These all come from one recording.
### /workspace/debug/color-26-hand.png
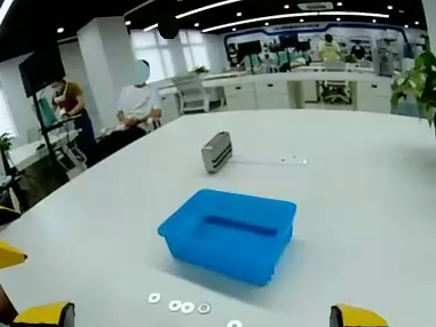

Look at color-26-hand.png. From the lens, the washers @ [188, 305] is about 25 cm away.
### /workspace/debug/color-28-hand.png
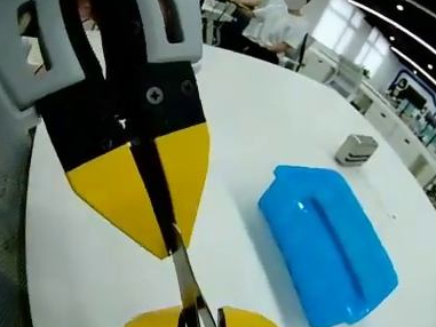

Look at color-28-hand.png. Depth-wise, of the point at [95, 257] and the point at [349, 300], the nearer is the point at [95, 257].
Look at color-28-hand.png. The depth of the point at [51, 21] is 5 cm.
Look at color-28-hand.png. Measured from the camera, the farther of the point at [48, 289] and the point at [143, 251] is the point at [143, 251].
